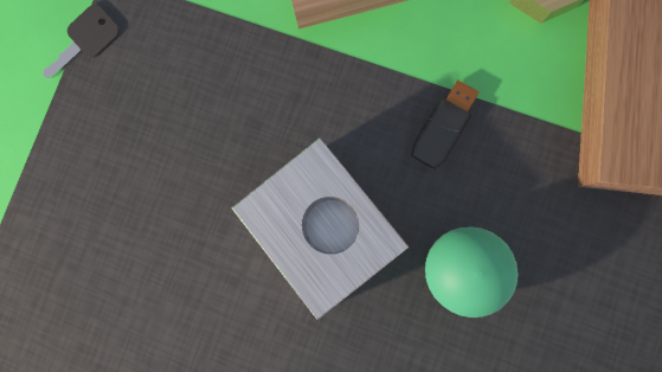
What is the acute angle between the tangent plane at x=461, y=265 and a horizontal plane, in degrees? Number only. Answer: 24
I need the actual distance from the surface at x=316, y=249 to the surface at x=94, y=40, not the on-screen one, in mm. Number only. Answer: 162
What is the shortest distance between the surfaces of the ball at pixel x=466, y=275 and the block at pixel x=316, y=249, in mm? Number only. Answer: 11
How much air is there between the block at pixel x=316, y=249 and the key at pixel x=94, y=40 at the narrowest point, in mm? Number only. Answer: 114
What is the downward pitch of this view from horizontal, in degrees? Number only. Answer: 85
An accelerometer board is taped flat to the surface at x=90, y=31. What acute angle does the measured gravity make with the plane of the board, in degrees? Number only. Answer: 90
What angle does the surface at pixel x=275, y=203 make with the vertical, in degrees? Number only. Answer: 90
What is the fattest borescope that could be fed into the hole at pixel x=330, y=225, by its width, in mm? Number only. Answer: 25
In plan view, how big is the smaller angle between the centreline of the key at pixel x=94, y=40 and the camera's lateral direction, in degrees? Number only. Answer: 43
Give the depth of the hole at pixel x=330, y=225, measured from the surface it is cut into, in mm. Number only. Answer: 30
